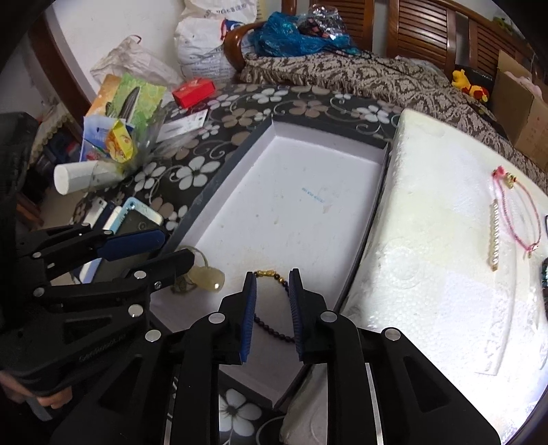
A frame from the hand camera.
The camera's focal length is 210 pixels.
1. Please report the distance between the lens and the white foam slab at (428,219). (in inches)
4.2
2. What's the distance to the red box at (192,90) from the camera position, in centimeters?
39.9
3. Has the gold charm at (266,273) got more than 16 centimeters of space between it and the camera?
yes
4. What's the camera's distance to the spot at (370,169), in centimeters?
24.3
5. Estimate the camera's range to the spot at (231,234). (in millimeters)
232
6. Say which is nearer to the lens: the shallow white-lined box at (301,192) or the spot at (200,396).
spot at (200,396)
